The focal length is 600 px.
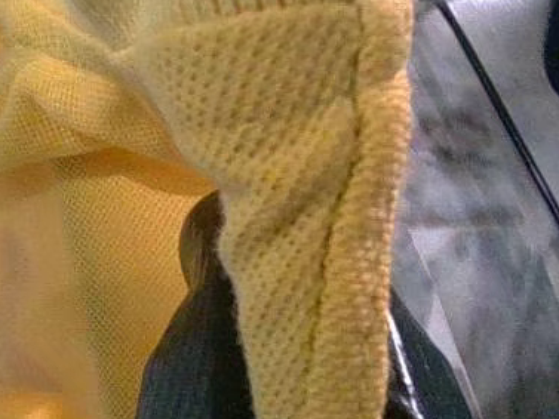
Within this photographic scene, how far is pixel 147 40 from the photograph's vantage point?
6.3cm

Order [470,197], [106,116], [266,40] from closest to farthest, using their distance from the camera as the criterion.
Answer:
[266,40], [106,116], [470,197]

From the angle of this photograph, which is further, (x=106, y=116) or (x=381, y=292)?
(x=106, y=116)

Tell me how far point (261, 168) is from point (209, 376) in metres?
0.022

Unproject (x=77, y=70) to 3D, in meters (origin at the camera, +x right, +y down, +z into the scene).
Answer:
(-0.033, -0.023, 0.097)

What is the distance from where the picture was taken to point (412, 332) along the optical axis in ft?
0.225

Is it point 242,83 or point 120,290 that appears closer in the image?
point 242,83

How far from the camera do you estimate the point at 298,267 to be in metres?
0.058

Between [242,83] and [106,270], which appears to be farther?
[106,270]

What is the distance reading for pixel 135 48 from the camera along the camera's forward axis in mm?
65

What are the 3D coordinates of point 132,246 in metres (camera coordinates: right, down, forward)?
(-0.028, 0.007, 0.112)

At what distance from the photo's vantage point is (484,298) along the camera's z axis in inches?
43.41

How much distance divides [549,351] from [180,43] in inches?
48.77

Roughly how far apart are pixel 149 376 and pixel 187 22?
0.039 metres

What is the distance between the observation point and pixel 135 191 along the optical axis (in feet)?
0.366

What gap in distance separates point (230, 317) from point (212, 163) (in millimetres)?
19

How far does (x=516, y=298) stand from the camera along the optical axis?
1.145m

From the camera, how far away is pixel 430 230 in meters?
1.079

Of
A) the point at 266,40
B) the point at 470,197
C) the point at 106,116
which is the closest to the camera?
the point at 266,40

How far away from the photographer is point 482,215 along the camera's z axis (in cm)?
115.3

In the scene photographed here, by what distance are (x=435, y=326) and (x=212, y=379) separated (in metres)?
1.021

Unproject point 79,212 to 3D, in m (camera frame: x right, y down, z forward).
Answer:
(-0.041, 0.001, 0.118)

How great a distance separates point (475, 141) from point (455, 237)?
215 mm
